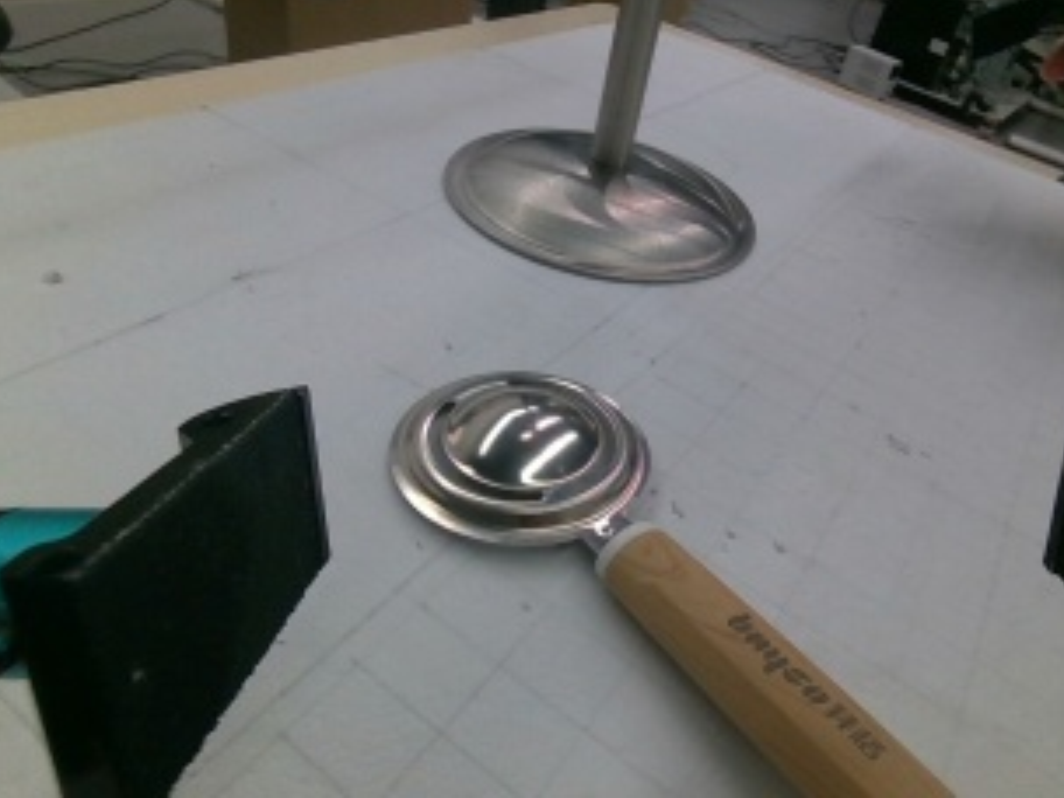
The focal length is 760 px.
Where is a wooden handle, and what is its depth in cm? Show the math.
Pixel: (761, 663)
Opposite edges: (732, 722), (796, 652)
Size in pixels = sqrt((796 - 732)**2 + (722 - 652)**2) = 95 px
True size ~ 2.0 cm
Distance from the camera = focal length * true size / size in pixels = 760 * 2.0 / 95 = 16.0 cm
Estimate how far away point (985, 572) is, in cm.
22.4
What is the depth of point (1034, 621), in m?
0.213
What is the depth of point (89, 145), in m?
0.314
